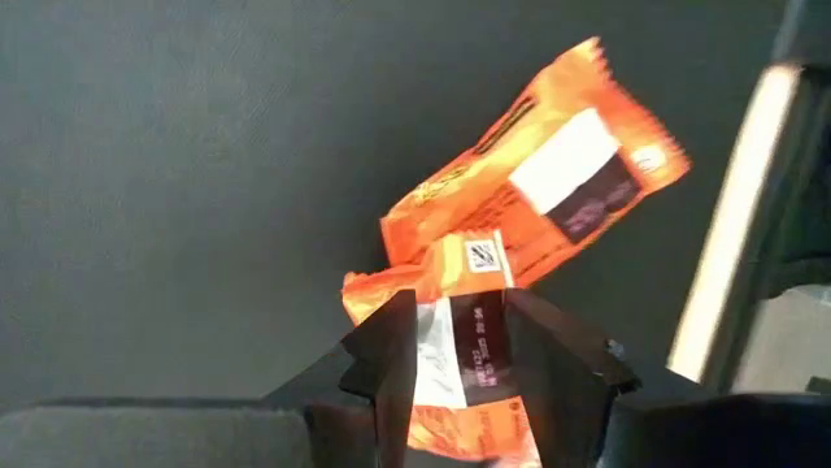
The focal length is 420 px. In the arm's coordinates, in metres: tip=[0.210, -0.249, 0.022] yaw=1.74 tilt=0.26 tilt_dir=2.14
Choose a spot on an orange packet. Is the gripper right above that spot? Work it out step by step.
Orange packet: at (521, 247)
Spot straight below the gripper: (457, 311)
Error right in the image ~ 0.024 m
Error up in the image ~ 0.013 m
Image right, in the arm's axes = (cos(yaw), sin(yaw)) = (cos(1.74), sin(1.74)) = (-0.168, 0.986)
Image up, in the arm's axes = (-sin(yaw), cos(yaw)) = (-0.986, -0.168)
Move = error right * image right + error up * image up = 0.024 * (-0.168, 0.986) + 0.013 * (-0.986, -0.168) = (-0.017, 0.021) m
Goal = tip + move = (0.210, -0.249) + (-0.017, 0.021) = (0.193, -0.228) m
Distance to move = sqrt((-0.017)**2 + 0.021**2) = 0.027 m
Lined up (within 0.02 m)? 0.027 >= 0.02, so no
